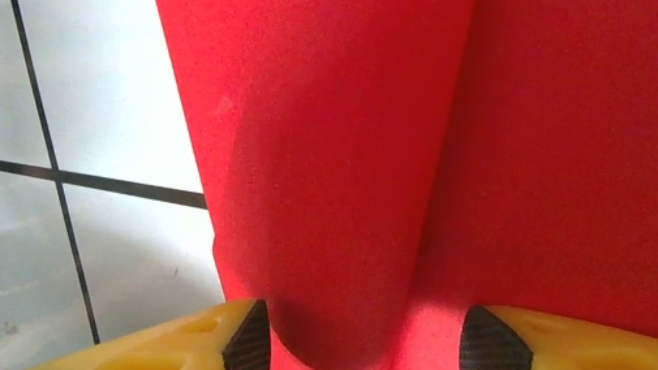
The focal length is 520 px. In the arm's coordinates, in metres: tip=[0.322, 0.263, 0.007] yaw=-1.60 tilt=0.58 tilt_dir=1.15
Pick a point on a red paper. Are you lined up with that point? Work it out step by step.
Red paper: at (581, 199)
Where the gripper would land: (377, 323)
Error right in the image ≈ 0.032 m
Error up in the image ≈ 0.030 m
Image right, in the arm's axes = (cos(yaw), sin(yaw)) = (cos(-1.60), sin(-1.60)) = (-0.029, -1.000)
Image up, in the arm's axes = (-sin(yaw), cos(yaw)) = (1.000, -0.029)
Move = error right · image right + error up · image up = 0.032 · (-0.029, -1.000) + 0.030 · (1.000, -0.029) = (0.029, -0.033) m
Target = tip + move = (0.322, 0.263) + (0.029, -0.033) = (0.351, 0.230) m
Distance to move = √(0.029² + (-0.033)²) = 0.044 m
Lined up (within 0.02 m)? 0.044 ≥ 0.02, so no
